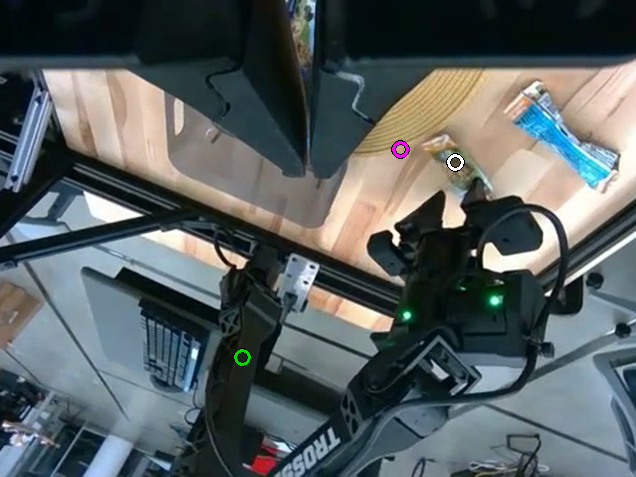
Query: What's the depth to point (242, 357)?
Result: approx. 57.2 cm
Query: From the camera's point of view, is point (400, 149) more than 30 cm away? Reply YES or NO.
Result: YES
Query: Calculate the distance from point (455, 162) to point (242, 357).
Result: approx. 36.3 cm
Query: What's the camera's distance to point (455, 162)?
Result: approx. 45.1 cm
